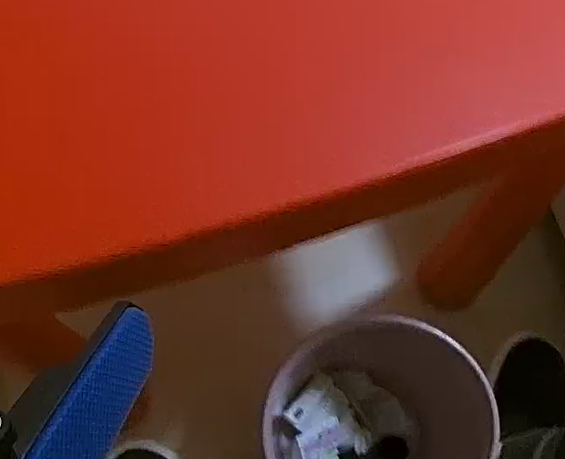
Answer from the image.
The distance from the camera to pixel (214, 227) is 221 mm.
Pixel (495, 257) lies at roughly 574 mm from the camera.
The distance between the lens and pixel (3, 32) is 258 mm.
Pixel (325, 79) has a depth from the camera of 255 mm.
